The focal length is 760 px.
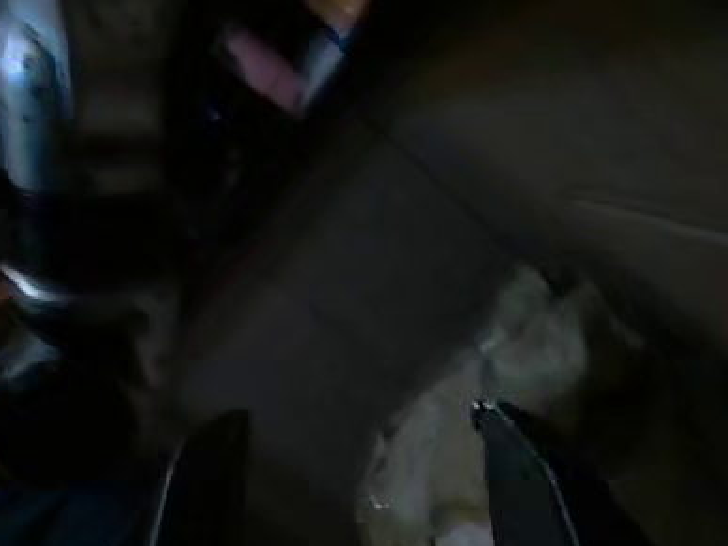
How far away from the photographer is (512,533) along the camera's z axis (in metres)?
0.092

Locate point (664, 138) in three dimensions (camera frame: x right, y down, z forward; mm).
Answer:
(165, -74, 436)

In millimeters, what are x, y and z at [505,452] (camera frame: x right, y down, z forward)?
(18, 23, 98)

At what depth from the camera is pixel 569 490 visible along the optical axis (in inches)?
3.30

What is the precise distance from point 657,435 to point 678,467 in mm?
42

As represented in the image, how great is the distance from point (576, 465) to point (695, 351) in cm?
92.6

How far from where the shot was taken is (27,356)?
30.5cm

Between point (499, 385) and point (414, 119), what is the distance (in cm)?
30.9

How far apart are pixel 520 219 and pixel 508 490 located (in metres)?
0.879

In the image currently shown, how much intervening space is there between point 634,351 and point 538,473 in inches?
33.86

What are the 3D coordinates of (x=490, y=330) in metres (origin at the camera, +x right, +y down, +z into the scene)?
(0.151, 0.069, 0.936)

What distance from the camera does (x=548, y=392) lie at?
2.761ft

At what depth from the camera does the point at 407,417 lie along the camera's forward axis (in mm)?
985

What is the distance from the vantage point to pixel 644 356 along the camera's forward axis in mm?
903

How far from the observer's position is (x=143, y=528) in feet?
0.250

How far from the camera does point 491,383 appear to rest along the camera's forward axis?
0.874 metres

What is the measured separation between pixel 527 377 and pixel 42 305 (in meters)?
0.645

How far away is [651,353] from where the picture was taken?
91.2cm
